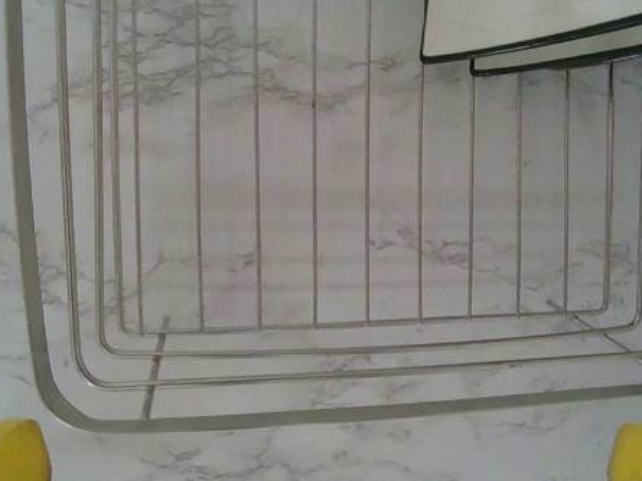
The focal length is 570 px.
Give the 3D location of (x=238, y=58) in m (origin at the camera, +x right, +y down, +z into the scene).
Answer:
(-0.046, -0.101, 0.314)

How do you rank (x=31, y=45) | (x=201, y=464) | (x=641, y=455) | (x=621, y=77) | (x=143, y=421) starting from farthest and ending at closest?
(x=621, y=77) > (x=201, y=464) > (x=31, y=45) > (x=143, y=421) > (x=641, y=455)

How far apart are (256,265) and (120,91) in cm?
12.0

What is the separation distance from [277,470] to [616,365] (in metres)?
0.230

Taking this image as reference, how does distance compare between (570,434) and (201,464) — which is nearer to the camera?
(201,464)

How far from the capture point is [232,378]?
1.067 ft

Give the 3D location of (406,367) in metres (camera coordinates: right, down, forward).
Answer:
(0.052, 0.077, 0.344)

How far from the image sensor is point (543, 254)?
1.167ft

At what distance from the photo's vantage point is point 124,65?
304mm

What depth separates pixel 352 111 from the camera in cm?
32.7

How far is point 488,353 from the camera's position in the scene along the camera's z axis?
35.5 cm

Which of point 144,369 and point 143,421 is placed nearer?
point 143,421

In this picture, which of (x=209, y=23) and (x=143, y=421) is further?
(x=209, y=23)

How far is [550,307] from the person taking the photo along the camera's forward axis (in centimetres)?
36.0

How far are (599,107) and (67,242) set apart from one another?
32.7cm

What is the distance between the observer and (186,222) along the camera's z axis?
316 millimetres

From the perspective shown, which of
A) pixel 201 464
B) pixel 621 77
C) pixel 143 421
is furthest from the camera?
pixel 621 77

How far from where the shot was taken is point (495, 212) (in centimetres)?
34.8

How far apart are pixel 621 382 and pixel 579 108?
0.182 meters

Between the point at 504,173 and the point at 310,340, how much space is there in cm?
15.5

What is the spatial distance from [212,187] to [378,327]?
0.417ft

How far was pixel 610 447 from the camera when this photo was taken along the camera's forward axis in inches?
14.81

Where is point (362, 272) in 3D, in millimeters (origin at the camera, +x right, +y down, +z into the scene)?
(25, 19, 336)
